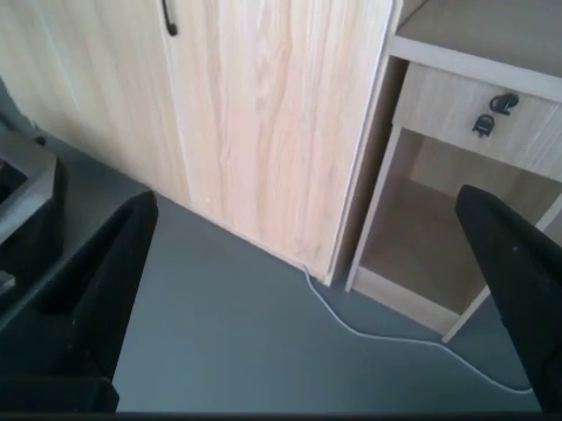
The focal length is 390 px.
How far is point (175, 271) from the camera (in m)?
1.022
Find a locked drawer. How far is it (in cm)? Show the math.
Location: (539, 135)
Edge pixels: (503, 162), (522, 94)
Span in pixels = √((522 − 503)² + (162 − 94)²) = 71 px
Actual span ≈ 9.9 cm
Distance from the camera = focal length × actual span / span in pixels = 390 × 9.9 / 71 = 54.4 cm
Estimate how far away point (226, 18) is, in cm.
63.4
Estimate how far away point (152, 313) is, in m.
0.947
